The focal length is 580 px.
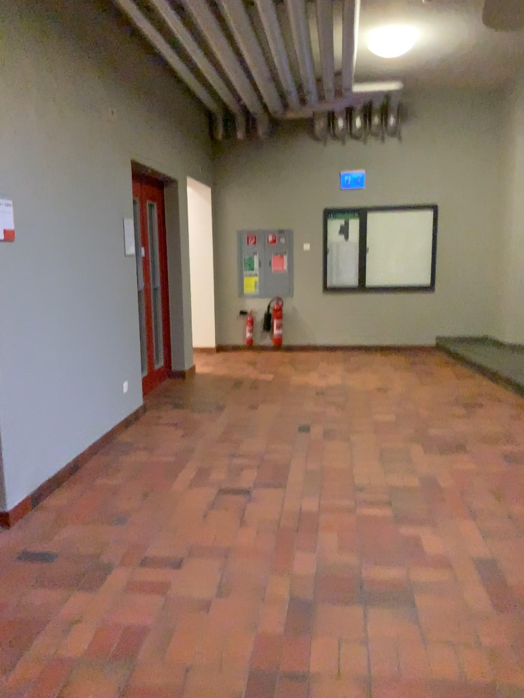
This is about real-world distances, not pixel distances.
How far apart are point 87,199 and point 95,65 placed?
3.22 ft

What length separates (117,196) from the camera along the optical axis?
4559 mm

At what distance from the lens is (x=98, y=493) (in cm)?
352

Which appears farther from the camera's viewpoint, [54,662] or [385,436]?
[385,436]

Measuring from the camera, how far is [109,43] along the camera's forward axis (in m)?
4.30

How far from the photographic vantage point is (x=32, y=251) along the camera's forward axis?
3.24 meters

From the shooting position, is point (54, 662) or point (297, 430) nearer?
point (54, 662)

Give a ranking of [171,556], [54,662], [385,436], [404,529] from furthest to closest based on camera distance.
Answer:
1. [385,436]
2. [404,529]
3. [171,556]
4. [54,662]

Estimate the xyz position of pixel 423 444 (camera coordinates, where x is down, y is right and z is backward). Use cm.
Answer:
(79, 123, -443)

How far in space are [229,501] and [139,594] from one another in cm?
101

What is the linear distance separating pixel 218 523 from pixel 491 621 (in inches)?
56.0

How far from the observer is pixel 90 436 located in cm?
413

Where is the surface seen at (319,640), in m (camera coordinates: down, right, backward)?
(1.11, 0.22, -2.16)

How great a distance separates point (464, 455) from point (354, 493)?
1.12 meters

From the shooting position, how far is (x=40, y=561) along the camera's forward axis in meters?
2.76

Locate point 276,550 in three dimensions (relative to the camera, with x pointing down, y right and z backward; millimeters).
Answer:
(1022, 72, -2838)

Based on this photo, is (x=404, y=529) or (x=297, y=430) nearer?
(x=404, y=529)

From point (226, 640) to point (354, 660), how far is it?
0.47 metres

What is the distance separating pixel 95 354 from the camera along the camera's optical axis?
4176 millimetres

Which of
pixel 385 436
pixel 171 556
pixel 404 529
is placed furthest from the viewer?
pixel 385 436

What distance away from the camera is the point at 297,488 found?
3.61 m

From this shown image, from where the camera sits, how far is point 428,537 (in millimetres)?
2955

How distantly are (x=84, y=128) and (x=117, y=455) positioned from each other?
2279mm
